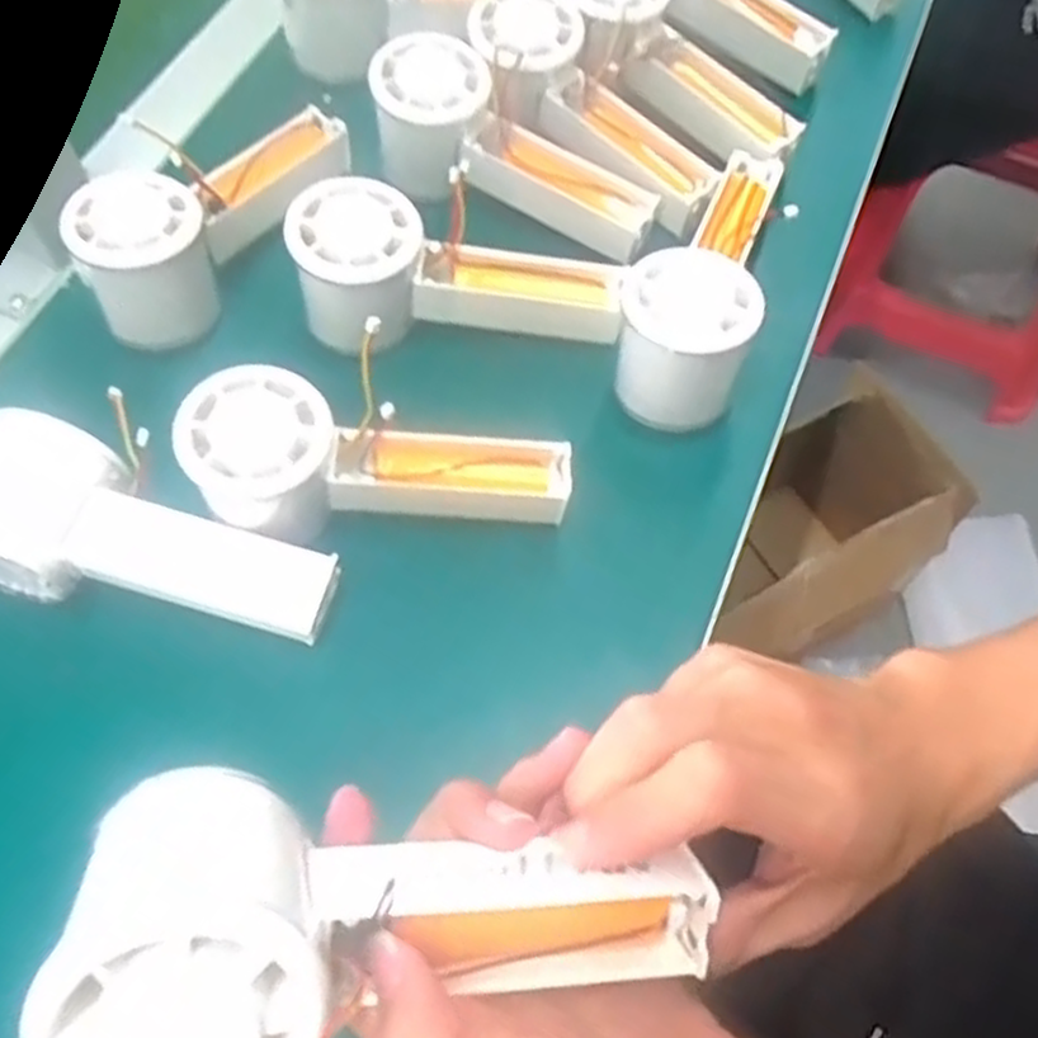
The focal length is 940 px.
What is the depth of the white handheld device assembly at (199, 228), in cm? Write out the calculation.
Endpoints: (68, 256), (350, 164)
Real size: about 14.0 cm
Size in the image = sqrt((350 - 68)^2 + (256 - 164)^2) = 297 px
Depth = focal length * real size / size in the image = 940 * 14.0 / 297 = 44.3 cm
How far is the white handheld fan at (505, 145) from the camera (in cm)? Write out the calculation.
Endpoints: (372, 59), (627, 263)
Real size: about 16.0 cm
Size in the image = sqrt((627 - 372)^2 + (263 - 59)^2) = 327 px
Depth = focal length * real size / size in the image = 940 * 16.0 / 327 = 46.0 cm
